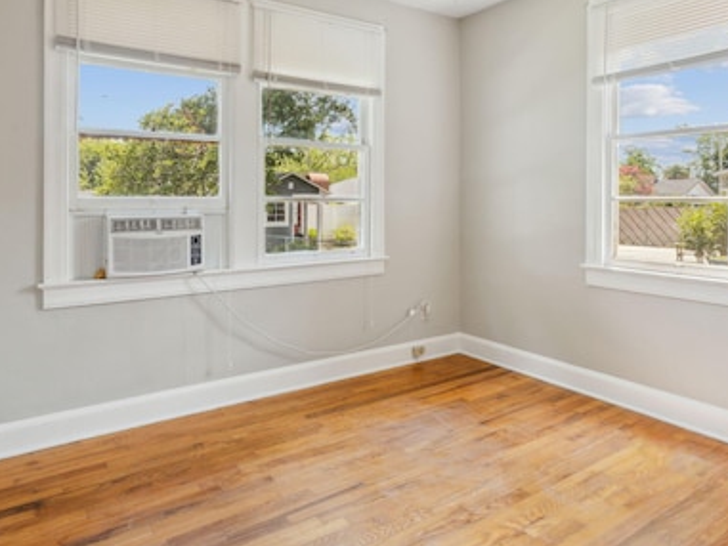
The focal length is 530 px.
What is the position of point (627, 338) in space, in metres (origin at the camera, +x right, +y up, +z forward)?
(1.61, -0.39, 3.30)

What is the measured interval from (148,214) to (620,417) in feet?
9.67

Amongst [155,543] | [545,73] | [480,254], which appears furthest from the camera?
[480,254]

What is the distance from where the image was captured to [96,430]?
2923mm

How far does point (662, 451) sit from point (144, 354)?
2.80m

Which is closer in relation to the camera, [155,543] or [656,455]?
[155,543]

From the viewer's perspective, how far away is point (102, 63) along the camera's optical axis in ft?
9.17

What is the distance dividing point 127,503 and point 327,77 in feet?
8.91

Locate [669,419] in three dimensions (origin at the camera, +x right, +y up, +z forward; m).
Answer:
(1.73, -0.81, 3.11)

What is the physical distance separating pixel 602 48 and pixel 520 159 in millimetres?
902

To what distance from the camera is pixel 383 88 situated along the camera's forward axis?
3792 mm

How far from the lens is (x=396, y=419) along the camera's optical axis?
316cm

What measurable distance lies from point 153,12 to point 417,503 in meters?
2.87

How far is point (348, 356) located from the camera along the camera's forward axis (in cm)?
385

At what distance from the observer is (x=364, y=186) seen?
3858 mm

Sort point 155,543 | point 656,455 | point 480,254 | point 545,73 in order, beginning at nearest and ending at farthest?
point 155,543, point 656,455, point 545,73, point 480,254

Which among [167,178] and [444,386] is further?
[444,386]

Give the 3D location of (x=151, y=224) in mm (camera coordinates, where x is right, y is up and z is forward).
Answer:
(-1178, 280, 2911)

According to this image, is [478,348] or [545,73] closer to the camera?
[545,73]

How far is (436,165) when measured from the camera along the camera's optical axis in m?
4.18

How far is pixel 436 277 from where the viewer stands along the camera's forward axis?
4293 millimetres

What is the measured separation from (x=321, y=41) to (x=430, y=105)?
105cm

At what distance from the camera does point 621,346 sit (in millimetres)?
3334
